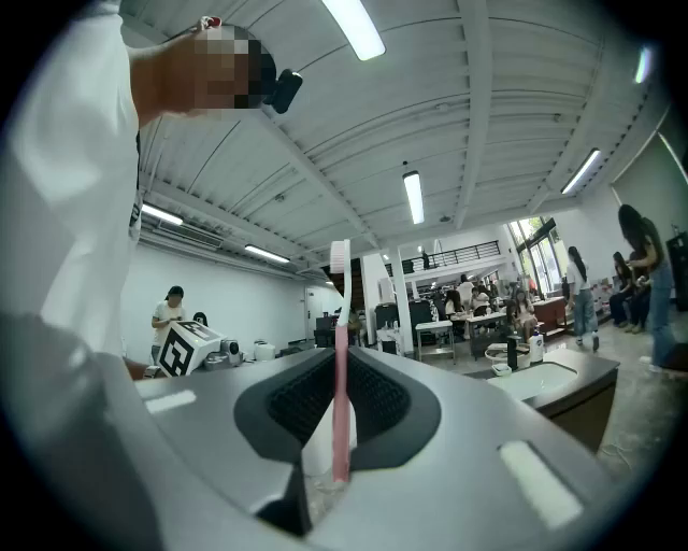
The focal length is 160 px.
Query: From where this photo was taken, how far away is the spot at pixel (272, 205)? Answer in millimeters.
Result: Roughly 2347 millimeters
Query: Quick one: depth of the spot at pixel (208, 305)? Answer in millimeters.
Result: Roughly 3119 millimeters
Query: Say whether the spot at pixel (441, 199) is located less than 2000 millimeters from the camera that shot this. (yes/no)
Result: No
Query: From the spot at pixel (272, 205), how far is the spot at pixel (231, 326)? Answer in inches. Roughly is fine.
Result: Roughly 126 inches
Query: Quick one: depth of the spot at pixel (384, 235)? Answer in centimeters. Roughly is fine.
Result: Roughly 371 centimeters
